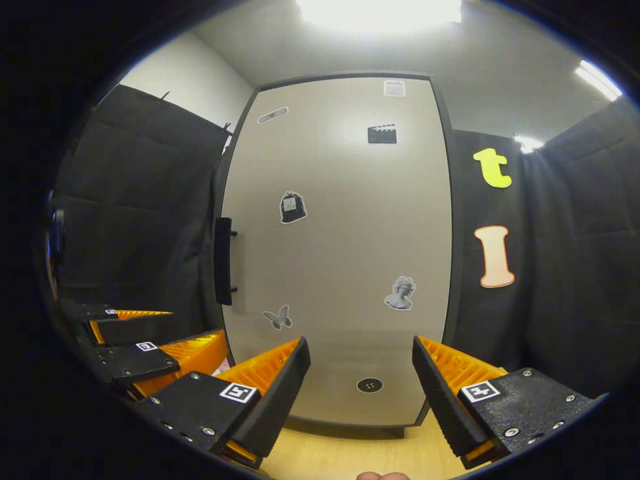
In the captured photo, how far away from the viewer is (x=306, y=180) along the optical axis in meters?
0.312

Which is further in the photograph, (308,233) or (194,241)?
(194,241)

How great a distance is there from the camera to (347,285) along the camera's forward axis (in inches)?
11.34

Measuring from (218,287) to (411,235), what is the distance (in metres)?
0.304

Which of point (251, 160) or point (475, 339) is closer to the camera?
point (251, 160)

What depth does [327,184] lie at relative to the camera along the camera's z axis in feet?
0.992

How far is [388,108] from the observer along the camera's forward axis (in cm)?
28.4

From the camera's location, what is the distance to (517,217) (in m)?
0.578

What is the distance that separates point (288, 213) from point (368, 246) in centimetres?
13.0

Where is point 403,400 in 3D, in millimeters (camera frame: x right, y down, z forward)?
(128, 328, 256)

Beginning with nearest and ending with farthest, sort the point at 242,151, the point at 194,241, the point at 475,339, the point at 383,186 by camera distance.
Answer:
the point at 383,186, the point at 242,151, the point at 475,339, the point at 194,241

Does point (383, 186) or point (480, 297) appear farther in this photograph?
point (480, 297)

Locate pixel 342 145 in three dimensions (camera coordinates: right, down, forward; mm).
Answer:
(28, -167, 301)

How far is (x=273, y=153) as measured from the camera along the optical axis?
33.5 centimetres

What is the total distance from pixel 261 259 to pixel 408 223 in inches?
8.96

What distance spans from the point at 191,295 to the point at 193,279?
0.306 ft

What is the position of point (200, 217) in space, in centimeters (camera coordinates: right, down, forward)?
(-66.1, -14.2, 102.8)

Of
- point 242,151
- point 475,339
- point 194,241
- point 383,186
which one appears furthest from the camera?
point 194,241

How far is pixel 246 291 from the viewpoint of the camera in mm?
334

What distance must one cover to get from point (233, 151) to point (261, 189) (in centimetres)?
13.4

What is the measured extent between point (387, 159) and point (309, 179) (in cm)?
12.0

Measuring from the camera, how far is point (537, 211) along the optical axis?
1.574 feet

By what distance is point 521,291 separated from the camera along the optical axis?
51.9cm
